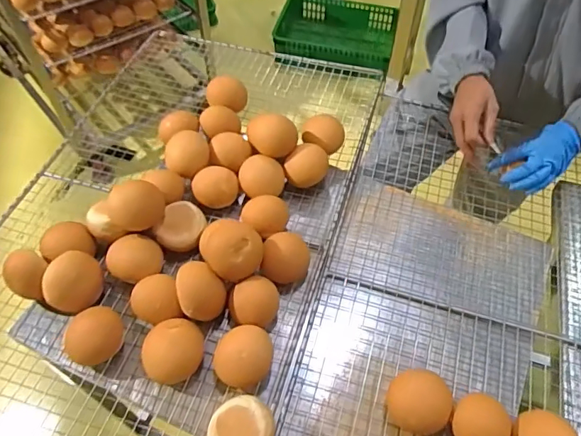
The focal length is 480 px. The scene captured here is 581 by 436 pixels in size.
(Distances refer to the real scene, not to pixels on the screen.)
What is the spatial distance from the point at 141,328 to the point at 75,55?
1.266 metres

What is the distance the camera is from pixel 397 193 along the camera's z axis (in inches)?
33.36

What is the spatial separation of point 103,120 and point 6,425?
52.06 inches

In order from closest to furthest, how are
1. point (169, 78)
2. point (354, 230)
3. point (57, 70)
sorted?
point (354, 230) → point (57, 70) → point (169, 78)

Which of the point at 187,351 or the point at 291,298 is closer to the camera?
the point at 187,351

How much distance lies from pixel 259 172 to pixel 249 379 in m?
0.340

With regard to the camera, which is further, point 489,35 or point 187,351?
point 489,35

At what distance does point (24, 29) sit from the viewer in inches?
56.77

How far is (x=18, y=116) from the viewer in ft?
6.777

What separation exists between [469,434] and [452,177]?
1.459ft

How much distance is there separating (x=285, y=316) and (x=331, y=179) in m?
0.271

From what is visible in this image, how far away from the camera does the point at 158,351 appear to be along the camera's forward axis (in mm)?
643

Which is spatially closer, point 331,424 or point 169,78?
point 331,424

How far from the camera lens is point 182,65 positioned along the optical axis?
1882mm

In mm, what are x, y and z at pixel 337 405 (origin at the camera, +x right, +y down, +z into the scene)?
(64, 252, 639)

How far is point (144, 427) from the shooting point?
0.628 meters

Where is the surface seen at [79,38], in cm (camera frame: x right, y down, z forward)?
(-67.5, -57.6, 158.4)

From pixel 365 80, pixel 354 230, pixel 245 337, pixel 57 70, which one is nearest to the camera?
pixel 245 337

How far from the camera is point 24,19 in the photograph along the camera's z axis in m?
1.419

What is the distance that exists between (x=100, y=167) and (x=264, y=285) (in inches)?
47.35

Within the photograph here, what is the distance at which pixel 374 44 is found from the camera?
8.100 feet

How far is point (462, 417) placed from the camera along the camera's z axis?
591 millimetres

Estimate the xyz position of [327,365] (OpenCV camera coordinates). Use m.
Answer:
(0.052, 0.207, 0.667)
